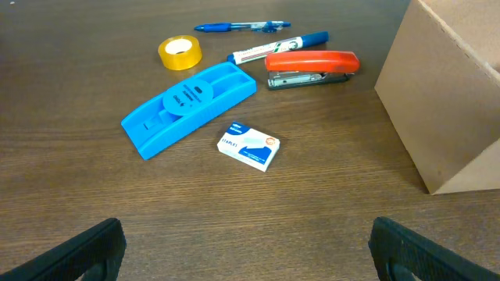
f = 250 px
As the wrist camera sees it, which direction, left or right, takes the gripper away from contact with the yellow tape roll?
Right
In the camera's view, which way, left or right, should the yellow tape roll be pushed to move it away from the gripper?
Left
